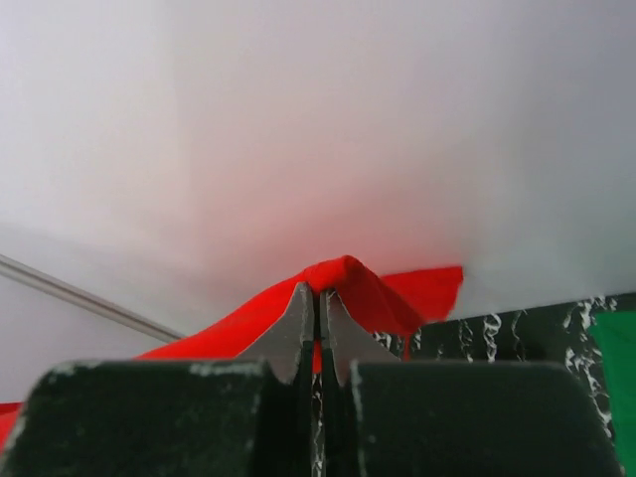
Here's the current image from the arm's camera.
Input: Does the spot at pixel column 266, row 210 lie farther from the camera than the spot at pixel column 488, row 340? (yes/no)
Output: no
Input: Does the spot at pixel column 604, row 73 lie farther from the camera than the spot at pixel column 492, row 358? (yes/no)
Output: no
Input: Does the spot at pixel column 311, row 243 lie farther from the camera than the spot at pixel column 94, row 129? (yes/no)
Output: yes
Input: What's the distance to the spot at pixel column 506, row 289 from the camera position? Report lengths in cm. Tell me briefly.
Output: Estimated at 55.2 cm.
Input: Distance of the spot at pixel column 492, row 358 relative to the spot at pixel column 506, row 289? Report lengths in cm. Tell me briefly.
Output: Looks like 11.1 cm.
